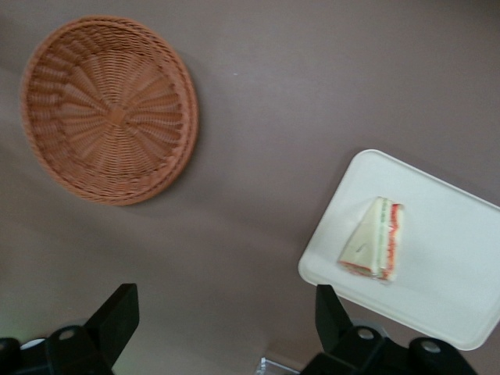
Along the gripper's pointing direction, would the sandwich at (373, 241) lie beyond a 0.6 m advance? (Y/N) N
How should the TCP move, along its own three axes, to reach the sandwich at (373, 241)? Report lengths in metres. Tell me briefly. Shift 0.231 m right, 0.097 m down and 0.362 m forward.
